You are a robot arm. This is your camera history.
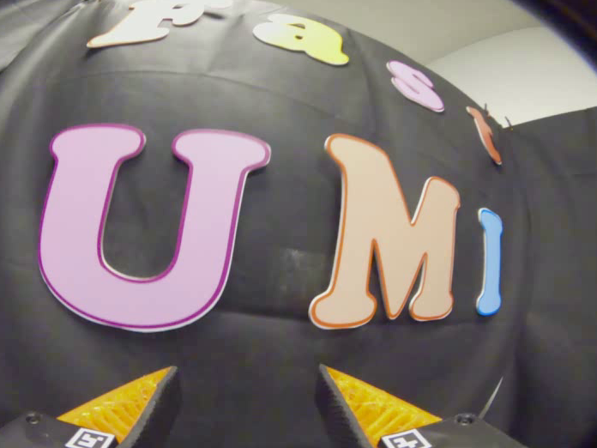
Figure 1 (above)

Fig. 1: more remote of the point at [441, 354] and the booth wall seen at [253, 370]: The point at [441, 354].
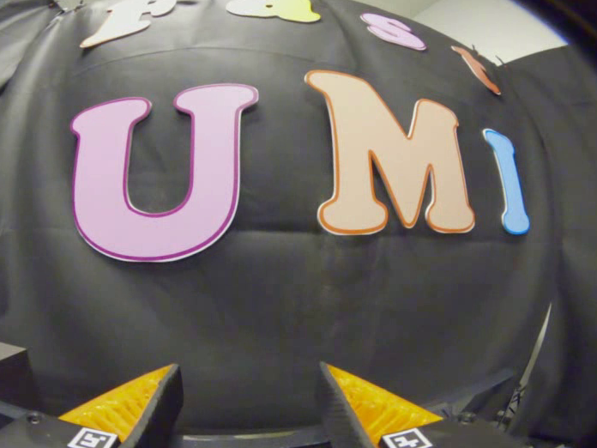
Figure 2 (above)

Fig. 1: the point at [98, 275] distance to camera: 25.8 centimeters.
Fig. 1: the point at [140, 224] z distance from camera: 30.8 centimeters.
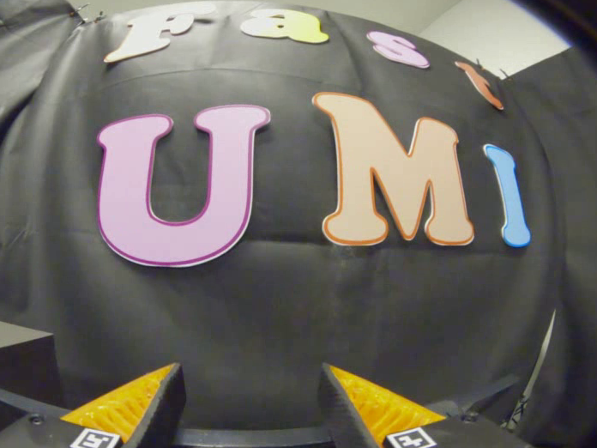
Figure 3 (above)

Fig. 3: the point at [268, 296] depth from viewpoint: 33.8 centimeters.
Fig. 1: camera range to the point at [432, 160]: 52.8 centimeters.
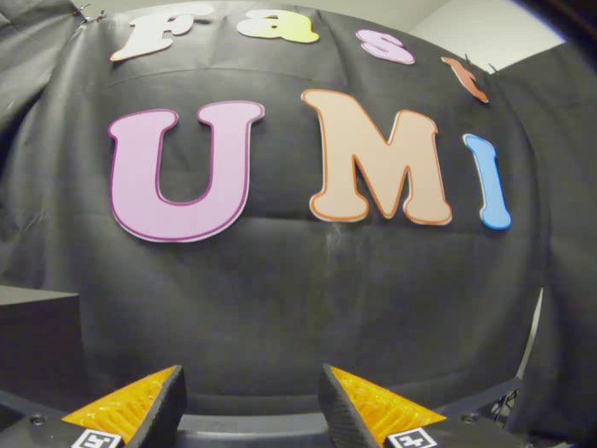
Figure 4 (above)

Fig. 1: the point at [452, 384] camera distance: 45.2 centimeters.
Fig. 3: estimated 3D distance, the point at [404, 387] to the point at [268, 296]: 27.9 centimeters.
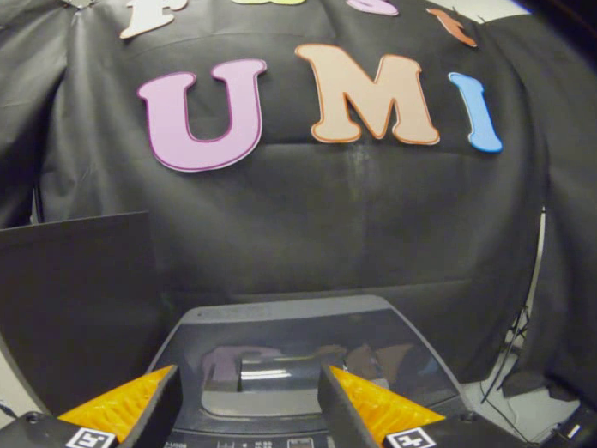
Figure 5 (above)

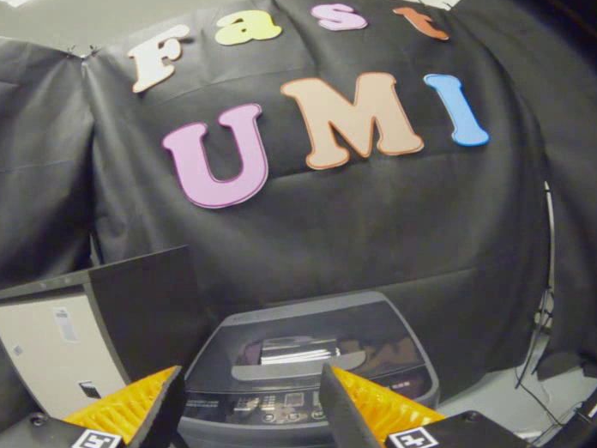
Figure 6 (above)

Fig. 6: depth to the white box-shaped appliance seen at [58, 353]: 24.4 centimeters.
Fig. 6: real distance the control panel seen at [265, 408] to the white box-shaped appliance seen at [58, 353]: 30.7 centimeters.
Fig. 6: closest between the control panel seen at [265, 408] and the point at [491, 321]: The control panel seen at [265, 408].
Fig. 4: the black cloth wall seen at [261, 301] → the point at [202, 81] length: 45.8 centimeters.
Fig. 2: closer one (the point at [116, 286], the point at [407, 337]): The point at [116, 286].
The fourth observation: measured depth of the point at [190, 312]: 35.5 centimeters.
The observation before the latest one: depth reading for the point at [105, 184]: 47.8 centimeters.
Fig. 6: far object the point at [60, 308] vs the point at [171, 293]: The point at [171, 293].
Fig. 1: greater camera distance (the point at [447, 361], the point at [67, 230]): The point at [447, 361].
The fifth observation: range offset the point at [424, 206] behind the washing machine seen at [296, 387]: 29.9 centimeters.
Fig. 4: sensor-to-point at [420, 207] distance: 46.5 centimeters.
